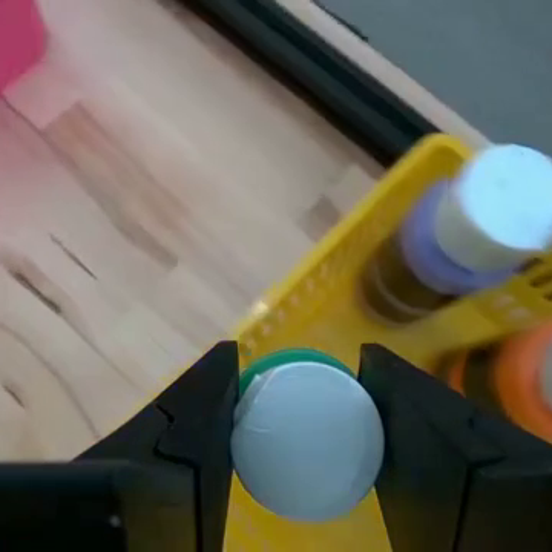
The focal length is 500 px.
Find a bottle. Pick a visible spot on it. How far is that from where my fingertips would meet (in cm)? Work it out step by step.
Where the fingertips would meet: pixel (301, 363), depth ≈ 10.9 cm
Bottle: pixel (485, 221), depth ≈ 11.9 cm
Ahead = object depth - fingertip depth = 11.9 - 10.9 = 1.0 cm
Right of the fingertips ≈ 4.5 cm
Down from the fingertips ≈ -3.2 cm
Total distance = sqrt(ahead^2 + right^2 + down^2) = sqrt(1.0^2 + 4.5^2 + (-3.2)^2) = 5.6 cm
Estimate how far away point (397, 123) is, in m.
0.219
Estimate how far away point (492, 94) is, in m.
1.141
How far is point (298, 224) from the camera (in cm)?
22.4
